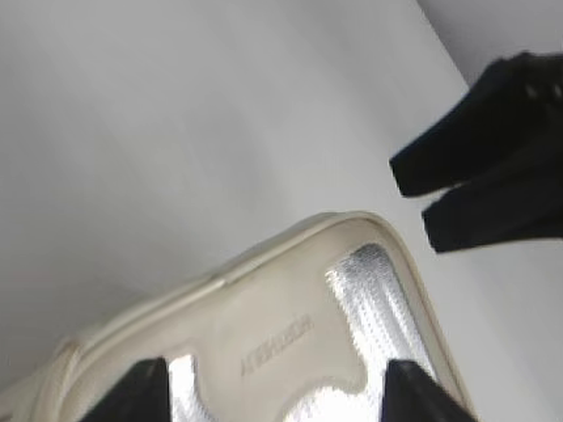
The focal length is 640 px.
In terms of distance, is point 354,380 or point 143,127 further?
point 143,127

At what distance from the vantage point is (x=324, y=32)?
2.023ft

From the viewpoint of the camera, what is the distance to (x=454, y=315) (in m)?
0.567

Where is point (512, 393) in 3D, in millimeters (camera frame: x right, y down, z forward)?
(204, 161, 574)

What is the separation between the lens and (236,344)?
231 millimetres

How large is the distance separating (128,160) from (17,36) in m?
0.101

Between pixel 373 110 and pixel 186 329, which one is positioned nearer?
pixel 186 329

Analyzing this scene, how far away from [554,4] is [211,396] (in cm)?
62.9

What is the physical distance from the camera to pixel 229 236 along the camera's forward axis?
43.7 cm

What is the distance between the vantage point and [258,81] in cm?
52.5

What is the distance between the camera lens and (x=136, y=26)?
0.466 meters

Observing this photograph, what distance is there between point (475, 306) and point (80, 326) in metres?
0.381

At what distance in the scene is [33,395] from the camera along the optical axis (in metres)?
0.194

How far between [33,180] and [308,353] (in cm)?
20.3

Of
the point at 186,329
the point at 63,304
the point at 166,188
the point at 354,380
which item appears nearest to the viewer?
the point at 186,329

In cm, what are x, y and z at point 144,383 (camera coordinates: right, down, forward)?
(-2.2, 2.8, 10.2)

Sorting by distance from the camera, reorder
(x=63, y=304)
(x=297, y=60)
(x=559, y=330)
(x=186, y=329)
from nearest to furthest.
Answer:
1. (x=186, y=329)
2. (x=63, y=304)
3. (x=297, y=60)
4. (x=559, y=330)

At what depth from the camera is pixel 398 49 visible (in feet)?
2.289

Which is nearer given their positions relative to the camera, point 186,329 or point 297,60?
point 186,329

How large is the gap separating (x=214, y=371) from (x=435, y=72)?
0.581 m

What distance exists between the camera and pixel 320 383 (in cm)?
24.9

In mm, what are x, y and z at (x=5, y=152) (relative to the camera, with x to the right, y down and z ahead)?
(-155, -33, 361)

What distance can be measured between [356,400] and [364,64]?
0.445 meters
